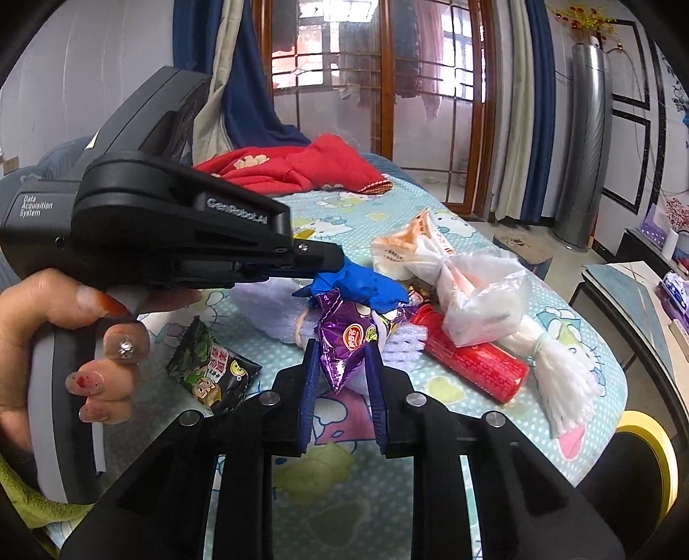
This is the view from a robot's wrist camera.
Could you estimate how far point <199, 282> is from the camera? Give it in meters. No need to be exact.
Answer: 0.14 metres
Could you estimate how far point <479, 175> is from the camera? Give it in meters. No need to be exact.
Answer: 1.82 metres
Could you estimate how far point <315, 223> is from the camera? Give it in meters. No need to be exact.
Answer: 0.40 metres
